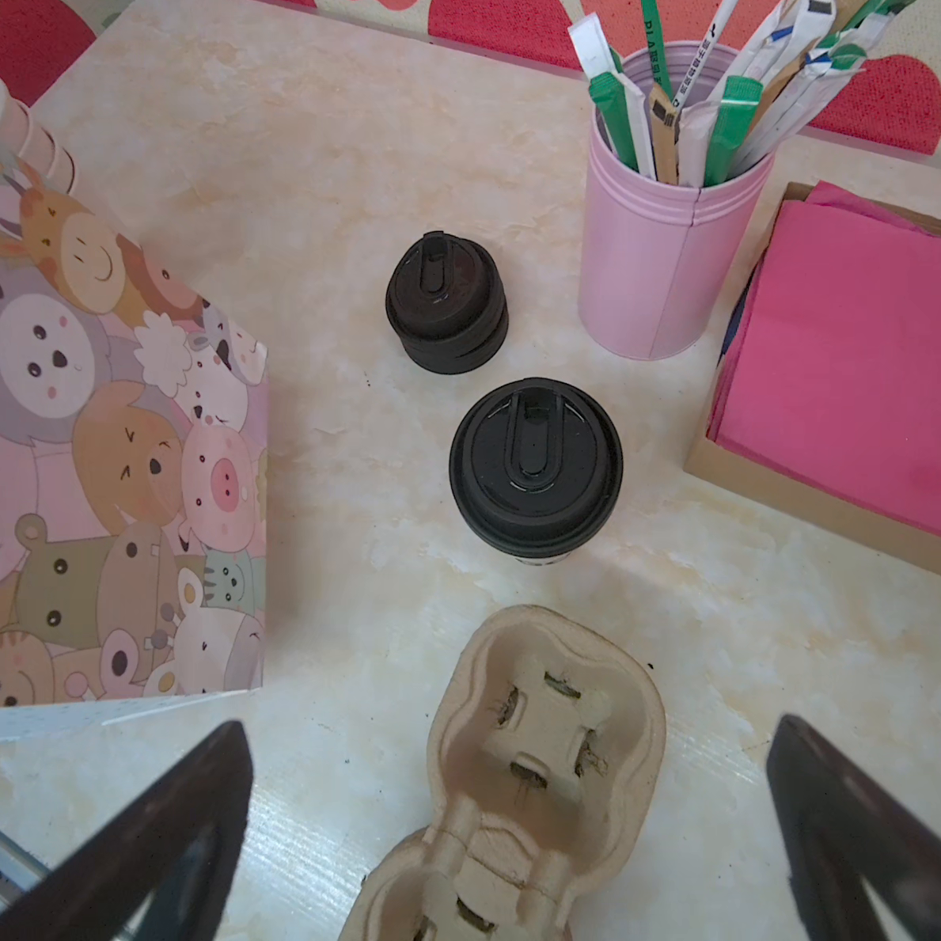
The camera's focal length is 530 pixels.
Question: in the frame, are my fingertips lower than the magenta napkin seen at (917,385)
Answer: Yes

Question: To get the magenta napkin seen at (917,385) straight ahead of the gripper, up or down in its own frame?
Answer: Down

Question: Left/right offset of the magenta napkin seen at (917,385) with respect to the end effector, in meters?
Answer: Right 0.261 meters

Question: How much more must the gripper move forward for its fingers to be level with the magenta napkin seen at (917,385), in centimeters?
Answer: 26.0 centimeters

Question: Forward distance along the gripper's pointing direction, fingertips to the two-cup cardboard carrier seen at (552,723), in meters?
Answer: 0.140 meters

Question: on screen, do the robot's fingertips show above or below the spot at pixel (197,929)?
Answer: Above

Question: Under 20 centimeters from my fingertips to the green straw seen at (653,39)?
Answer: No

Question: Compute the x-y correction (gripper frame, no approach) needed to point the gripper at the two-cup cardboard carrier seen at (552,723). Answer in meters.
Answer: Right 0.026 meters, down 0.172 meters

